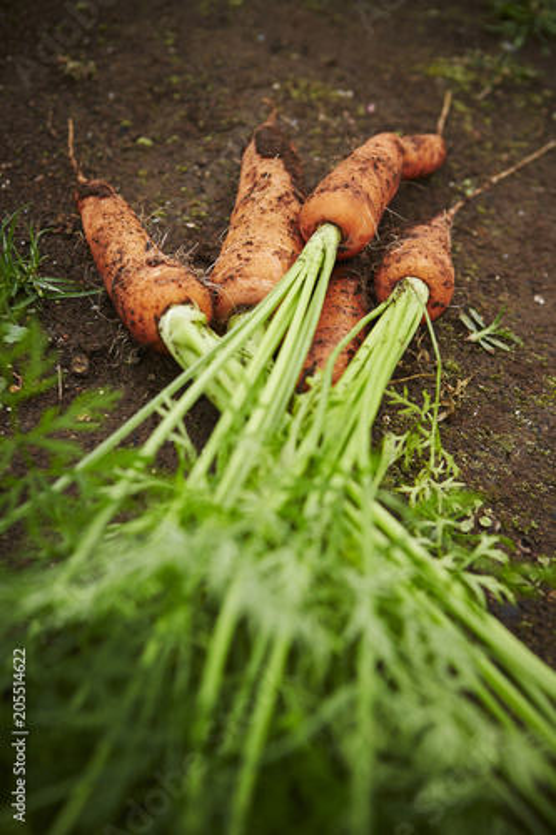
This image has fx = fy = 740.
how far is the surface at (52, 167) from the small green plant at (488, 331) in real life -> around 0.303 m
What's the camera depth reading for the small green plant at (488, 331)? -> around 0.443 m
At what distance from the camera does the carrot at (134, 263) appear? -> around 0.401 m
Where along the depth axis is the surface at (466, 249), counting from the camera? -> around 0.494 m
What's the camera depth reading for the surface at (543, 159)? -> around 0.555 m
